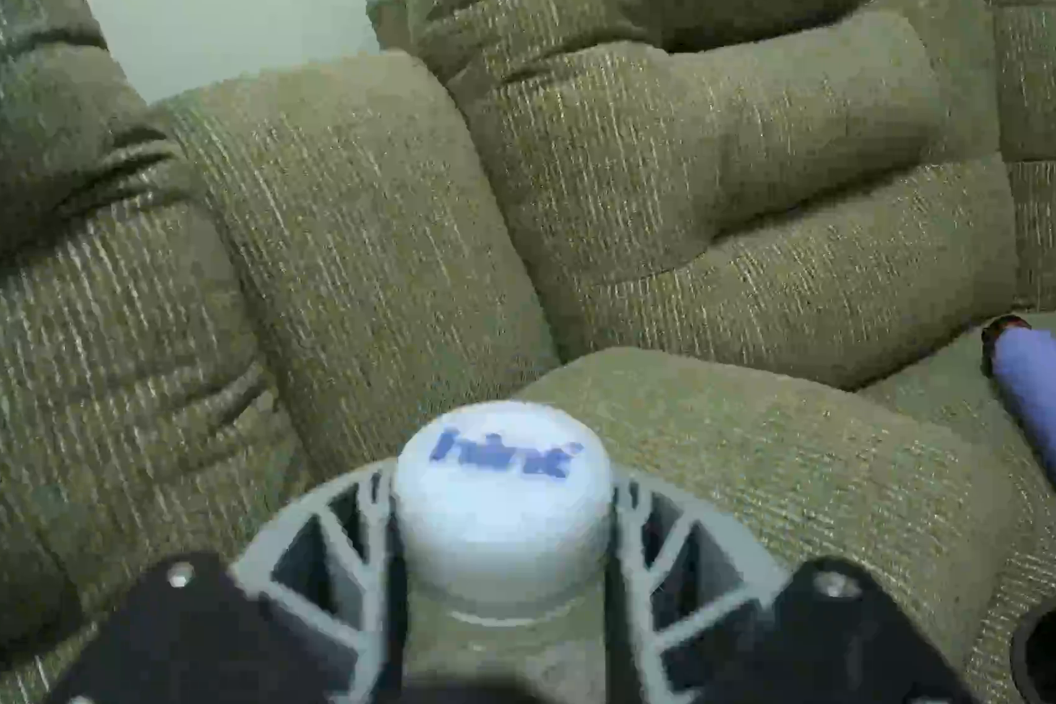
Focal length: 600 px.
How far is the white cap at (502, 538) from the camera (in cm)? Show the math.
Physical size ≈ 3.8 cm
Endpoints: (502, 401), (502, 622)
Size in pixels = 622 - 401 = 221 px
Depth = focal length × physical size / size in pixels = 600 × 3.8 / 221 = 10.3 cm
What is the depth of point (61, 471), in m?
0.294
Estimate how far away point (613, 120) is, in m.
0.550
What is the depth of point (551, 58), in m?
0.551
